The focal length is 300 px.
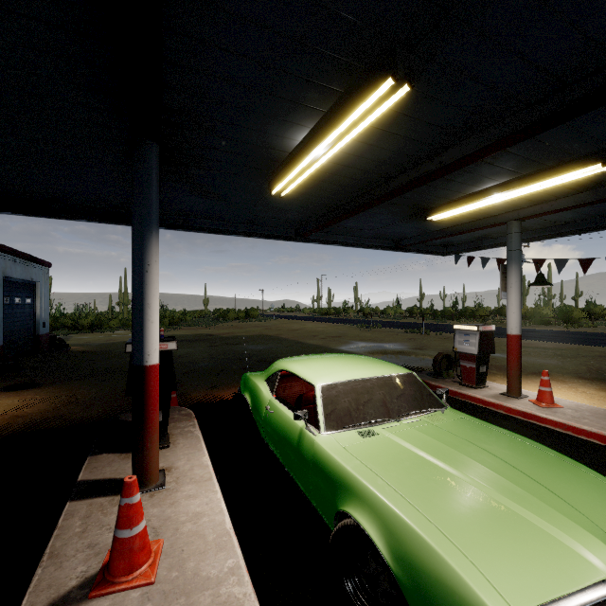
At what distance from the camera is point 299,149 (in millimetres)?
3994

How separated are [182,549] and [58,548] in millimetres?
1051

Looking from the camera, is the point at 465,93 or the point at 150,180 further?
the point at 150,180

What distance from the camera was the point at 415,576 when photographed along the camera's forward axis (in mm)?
1714

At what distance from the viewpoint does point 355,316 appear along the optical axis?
50500mm

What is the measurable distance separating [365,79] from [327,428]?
3276 millimetres

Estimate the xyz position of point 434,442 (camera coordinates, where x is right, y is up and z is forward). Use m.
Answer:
(1.18, -1.26, 2.73)

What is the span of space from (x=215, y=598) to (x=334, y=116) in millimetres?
4285

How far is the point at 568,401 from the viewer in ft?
20.8

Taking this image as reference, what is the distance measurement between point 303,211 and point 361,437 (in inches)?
202

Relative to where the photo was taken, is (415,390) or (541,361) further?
(541,361)

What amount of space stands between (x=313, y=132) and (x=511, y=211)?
5429 mm

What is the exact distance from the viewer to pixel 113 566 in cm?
224

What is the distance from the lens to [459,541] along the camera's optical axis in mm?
1727

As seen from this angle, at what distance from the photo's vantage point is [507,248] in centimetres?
677

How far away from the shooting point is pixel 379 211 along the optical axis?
22.1ft

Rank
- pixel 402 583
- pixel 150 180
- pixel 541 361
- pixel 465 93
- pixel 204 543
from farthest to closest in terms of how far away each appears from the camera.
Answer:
pixel 541 361, pixel 150 180, pixel 465 93, pixel 204 543, pixel 402 583

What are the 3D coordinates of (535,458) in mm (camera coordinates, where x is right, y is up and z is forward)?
(1955, -1310, 2549)

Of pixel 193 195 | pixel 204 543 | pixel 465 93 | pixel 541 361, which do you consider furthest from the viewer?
pixel 541 361

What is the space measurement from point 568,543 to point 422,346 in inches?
574

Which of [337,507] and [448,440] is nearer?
[337,507]

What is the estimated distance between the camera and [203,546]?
8.45 ft

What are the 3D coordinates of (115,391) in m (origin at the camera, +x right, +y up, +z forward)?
(-4.80, -2.26, 7.73)
